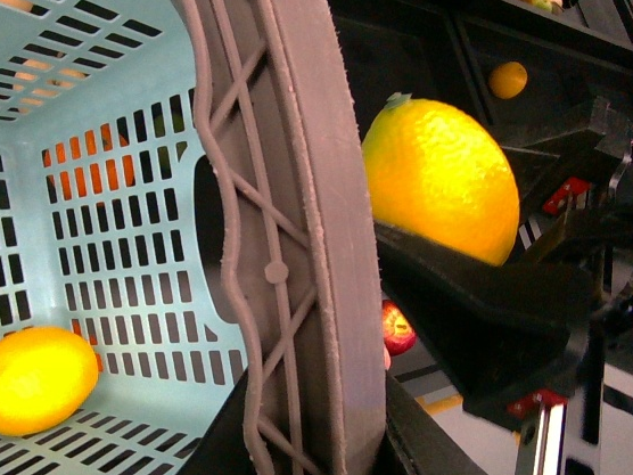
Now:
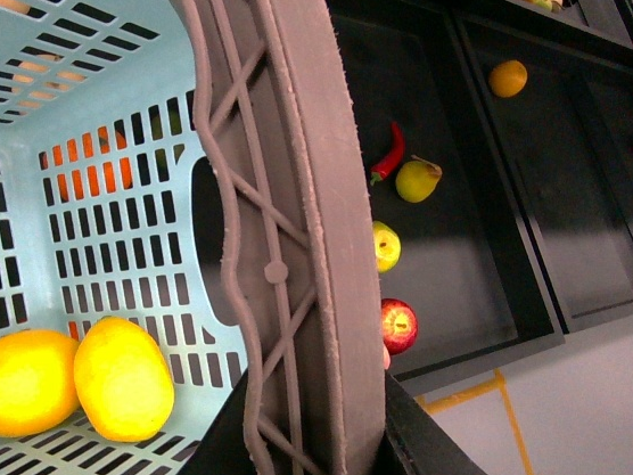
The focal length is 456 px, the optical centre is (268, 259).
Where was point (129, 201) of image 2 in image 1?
[131, 198]
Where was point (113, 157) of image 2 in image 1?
[115, 155]
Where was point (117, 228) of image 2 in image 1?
[120, 225]
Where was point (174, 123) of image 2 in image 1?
[177, 121]
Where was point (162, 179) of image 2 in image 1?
[164, 176]
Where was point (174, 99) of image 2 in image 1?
[177, 97]
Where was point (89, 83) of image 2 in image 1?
[91, 81]
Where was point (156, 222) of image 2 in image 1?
[159, 220]
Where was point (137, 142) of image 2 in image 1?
[139, 140]
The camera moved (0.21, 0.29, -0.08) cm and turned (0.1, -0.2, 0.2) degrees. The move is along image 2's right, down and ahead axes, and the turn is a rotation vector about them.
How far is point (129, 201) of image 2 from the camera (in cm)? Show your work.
In image 1: (131, 198)
Lens distortion: small
With the camera's turn undone = (131, 198) rotated by (-0.1, 0.2, -0.2) degrees = (133, 199)
Shift in x = 133 - 129 = 4 px, too small to triangulate
Estimated depth ~ 31.4 cm
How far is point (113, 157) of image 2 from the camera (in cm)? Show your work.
In image 1: (115, 155)
Lens distortion: small
With the camera's turn undone = (115, 155) rotated by (-0.1, 0.2, -0.2) degrees = (116, 156)
Shift in x = 116 - 113 = 3 px, too small to triangulate
Estimated depth ~ 29.9 cm
